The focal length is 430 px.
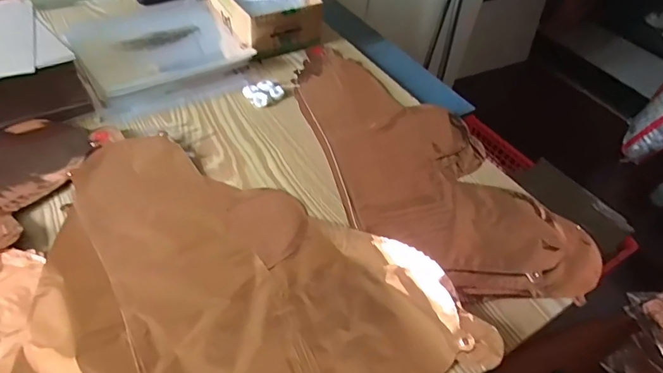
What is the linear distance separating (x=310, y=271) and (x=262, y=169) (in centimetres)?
15.1

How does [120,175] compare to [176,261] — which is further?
[120,175]

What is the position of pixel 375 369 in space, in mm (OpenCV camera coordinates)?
(37, 155, 367)

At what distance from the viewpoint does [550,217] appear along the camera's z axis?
0.499 metres

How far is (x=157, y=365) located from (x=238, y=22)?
49.6 cm

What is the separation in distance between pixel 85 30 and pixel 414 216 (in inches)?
23.05

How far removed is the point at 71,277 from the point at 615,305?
30.25 inches

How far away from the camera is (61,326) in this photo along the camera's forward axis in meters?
0.368

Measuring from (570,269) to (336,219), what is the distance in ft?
0.829

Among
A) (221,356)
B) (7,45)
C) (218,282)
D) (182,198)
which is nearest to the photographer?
(221,356)

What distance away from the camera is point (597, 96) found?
2394 millimetres

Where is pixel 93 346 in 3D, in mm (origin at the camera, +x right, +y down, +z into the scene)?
(-197, 132, 360)

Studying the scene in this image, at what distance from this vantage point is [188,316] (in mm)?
385

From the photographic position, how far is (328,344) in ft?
1.239

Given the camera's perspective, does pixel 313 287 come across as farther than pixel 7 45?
No

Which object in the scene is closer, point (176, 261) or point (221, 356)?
point (221, 356)

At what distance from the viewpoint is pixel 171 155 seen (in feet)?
1.668

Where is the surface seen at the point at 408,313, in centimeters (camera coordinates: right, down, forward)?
(7.1, 11.7, 39.9)

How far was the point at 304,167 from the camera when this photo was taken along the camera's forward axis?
52.9cm

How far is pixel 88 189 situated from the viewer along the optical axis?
47.2 centimetres

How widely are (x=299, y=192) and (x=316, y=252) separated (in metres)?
0.083

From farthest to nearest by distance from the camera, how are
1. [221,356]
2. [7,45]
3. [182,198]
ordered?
[7,45] > [182,198] > [221,356]

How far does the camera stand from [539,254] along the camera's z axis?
47.1cm
